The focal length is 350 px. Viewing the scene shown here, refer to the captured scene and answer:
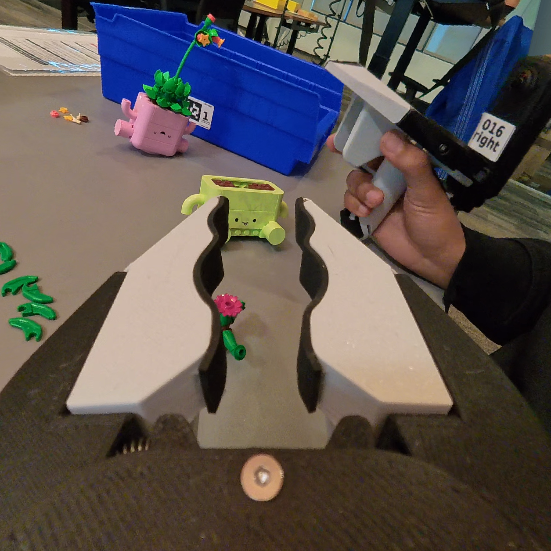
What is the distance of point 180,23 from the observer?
0.509m

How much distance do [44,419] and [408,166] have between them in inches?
10.33

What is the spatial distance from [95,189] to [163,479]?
28.5 cm

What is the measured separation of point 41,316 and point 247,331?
11.4 cm

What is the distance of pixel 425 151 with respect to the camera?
0.839 ft

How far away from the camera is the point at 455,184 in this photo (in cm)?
30.1

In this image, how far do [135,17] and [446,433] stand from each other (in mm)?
551

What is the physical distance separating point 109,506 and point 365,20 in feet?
5.498

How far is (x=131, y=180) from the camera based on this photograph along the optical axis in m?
0.310

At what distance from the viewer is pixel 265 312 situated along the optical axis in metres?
0.244

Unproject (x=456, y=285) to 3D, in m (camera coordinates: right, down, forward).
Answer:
(0.156, 0.005, 0.312)

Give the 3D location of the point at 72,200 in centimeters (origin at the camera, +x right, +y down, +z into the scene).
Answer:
(-15.7, -6.0, 26.5)

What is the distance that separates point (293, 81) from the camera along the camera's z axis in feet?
1.720

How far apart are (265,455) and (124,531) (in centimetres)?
2.0

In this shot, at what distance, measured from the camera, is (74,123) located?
35.6cm

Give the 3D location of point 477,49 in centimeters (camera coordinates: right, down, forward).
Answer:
(76.6, -86.4, 126.8)

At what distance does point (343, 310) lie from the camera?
0.278 ft

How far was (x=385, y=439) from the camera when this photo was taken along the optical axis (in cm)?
6.9
